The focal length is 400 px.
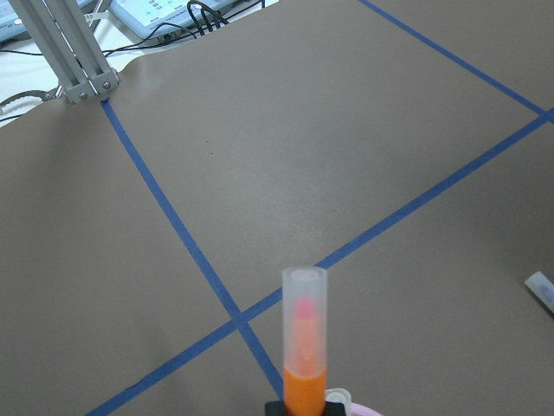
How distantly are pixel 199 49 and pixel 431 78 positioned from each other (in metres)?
0.317

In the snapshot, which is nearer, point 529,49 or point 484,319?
point 484,319

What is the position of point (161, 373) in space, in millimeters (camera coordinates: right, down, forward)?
(-94, 134, 328)

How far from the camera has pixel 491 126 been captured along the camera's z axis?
44.0cm

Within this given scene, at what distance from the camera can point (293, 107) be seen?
1.600 ft

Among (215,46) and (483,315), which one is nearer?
(483,315)

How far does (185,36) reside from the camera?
29.84 inches

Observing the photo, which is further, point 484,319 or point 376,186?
point 376,186

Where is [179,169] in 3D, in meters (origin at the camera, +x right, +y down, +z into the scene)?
(-0.109, -0.045, 0.450)

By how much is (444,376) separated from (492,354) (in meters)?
0.042

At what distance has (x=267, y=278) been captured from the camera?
1.201 feet

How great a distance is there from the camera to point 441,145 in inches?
17.01

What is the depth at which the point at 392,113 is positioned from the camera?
46.5cm

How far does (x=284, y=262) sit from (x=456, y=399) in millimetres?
174

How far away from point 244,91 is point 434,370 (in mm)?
379

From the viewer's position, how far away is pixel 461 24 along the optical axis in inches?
21.48

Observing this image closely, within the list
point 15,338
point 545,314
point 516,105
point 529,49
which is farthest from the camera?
point 529,49

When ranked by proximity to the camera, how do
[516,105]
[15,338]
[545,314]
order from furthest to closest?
[516,105], [15,338], [545,314]

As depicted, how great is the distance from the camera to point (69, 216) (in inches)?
16.87

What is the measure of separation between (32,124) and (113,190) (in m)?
0.179

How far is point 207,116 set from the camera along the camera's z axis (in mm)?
493

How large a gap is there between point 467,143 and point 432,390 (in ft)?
0.847

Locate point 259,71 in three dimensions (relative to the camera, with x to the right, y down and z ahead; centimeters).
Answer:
(-2.4, -18.3, 53.2)
